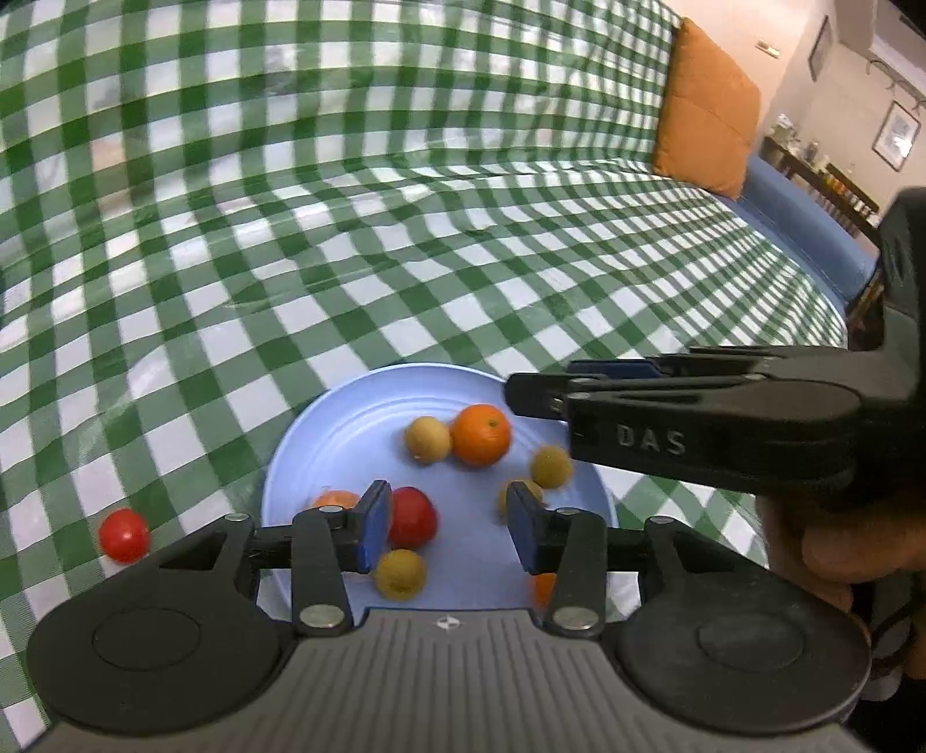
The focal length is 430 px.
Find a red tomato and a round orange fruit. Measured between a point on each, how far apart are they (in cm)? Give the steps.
Red tomato: at (123, 532), depth ≈ 16.4 cm
Round orange fruit: at (480, 432), depth ≈ 24.4 cm
Offset in the image plane ≈ 19.2 cm
Depth offset = 24.4 − 16.4 = 8.0 cm
Total distance = √(offset in the image plane² + depth offset²) = √(19.2² + 8.0²) = 20.8 cm
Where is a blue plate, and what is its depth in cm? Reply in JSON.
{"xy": [345, 440], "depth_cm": 24.4}
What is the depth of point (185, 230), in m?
0.315
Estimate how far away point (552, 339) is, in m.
0.360
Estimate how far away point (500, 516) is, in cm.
24.1
